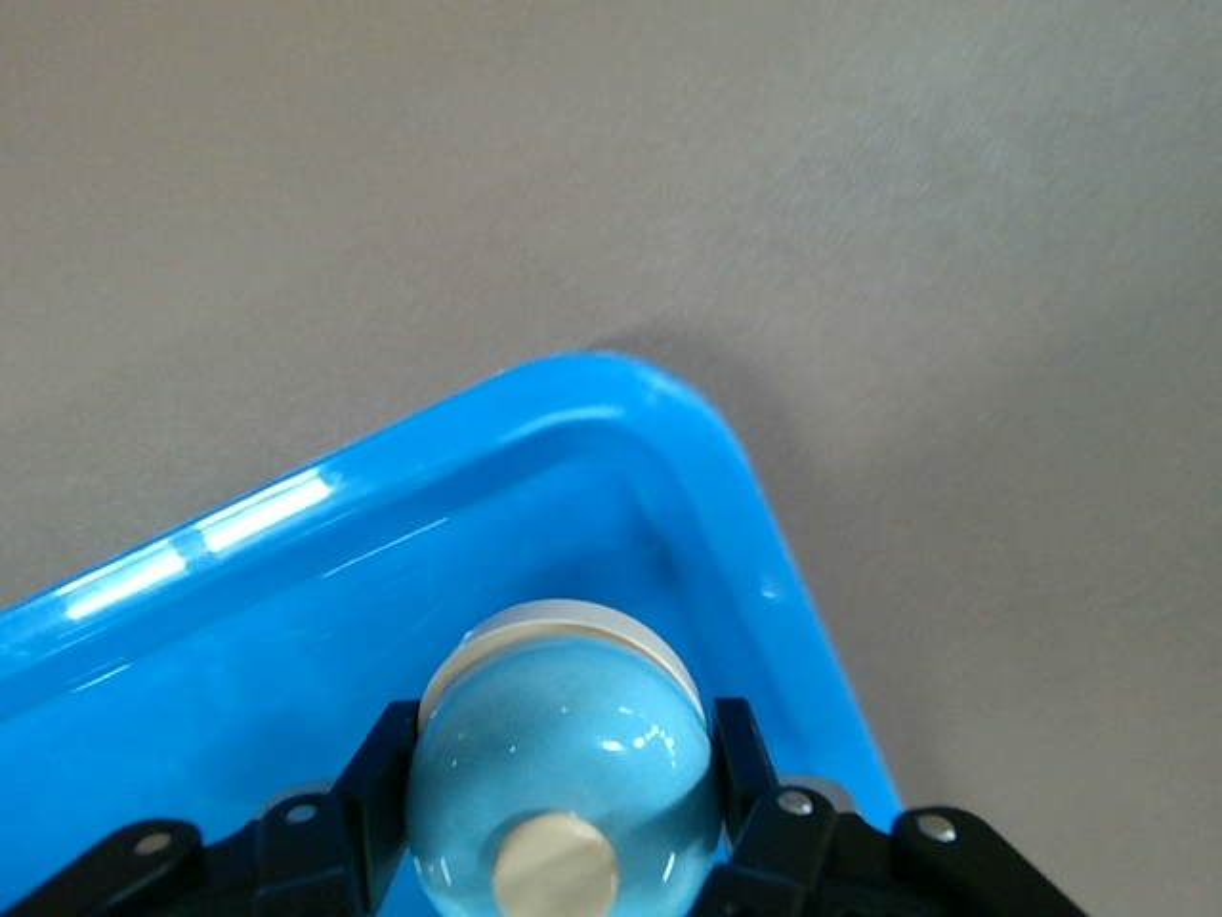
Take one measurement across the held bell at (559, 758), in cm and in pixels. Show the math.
Real size ≈ 5.1 cm
Edges: (413, 758), (711, 758)
Size in pixels = 711 - 413 = 298 px
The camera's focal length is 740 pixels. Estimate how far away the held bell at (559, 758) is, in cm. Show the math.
Depth = focal length * real size / size in pixels = 740 * 5.1 / 298 = 12.7 cm
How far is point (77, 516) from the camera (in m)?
0.191
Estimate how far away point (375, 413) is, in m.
0.187
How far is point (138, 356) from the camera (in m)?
0.187
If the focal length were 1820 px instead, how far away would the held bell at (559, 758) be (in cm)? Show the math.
Depth = focal length * real size / size in pixels = 1820 * 5.1 / 298 = 31.1 cm
